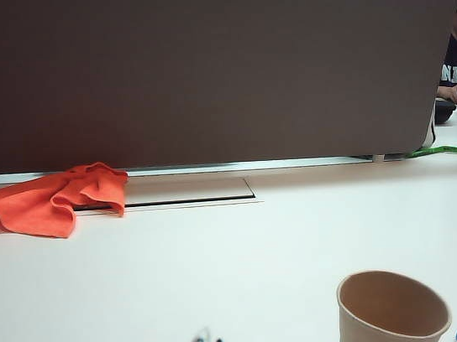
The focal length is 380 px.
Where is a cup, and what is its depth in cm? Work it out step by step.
Location: (389, 339)
Opposite edges: (339, 336), (441, 336)
Apparent size = 441 - 339 = 102 px
Actual size ≈ 6.8 cm
Distance = focal length × actual size / apparent size = 380 × 6.8 / 102 = 25.3 cm
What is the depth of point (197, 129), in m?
0.72
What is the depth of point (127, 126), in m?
0.69
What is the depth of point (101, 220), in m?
0.57
